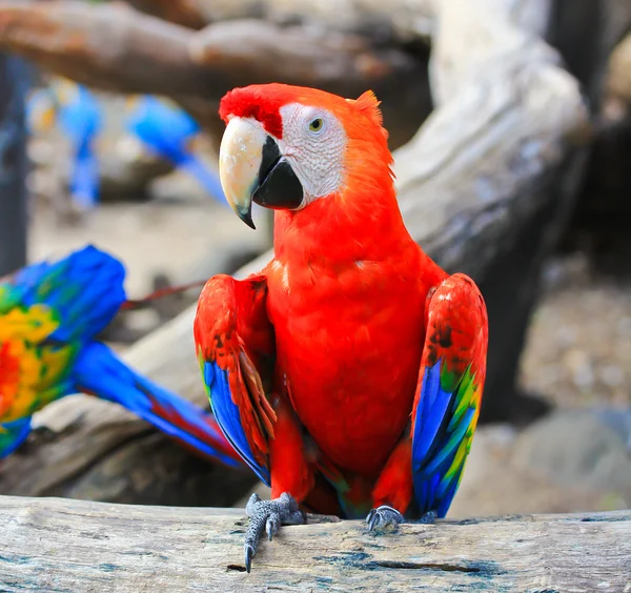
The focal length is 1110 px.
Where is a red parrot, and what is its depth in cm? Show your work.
Location: (338, 324)
Endpoints: (291, 88), (375, 526)
Apparent size = √((375 - 291)² + (526 - 88)²) = 446 px
Actual size ≈ 36.0 cm
Depth = focal length · actual size / apparent size = 1110 · 36.0 / 446 = 89.6 cm
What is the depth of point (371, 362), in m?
0.894
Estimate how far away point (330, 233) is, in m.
0.861
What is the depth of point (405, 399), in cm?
92.6
